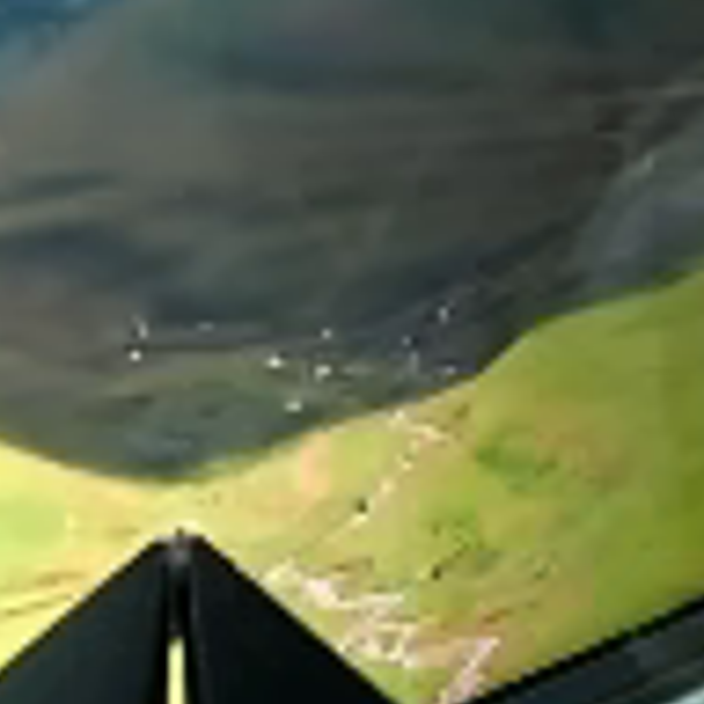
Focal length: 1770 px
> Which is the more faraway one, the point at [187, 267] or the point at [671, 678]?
the point at [671, 678]
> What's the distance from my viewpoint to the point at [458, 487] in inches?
approx. 22.6 in
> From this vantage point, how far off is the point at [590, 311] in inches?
approx. 23.8 in
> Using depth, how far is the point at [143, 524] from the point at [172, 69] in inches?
approx. 5.4 in
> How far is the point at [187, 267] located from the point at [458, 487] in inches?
approx. 4.7 in
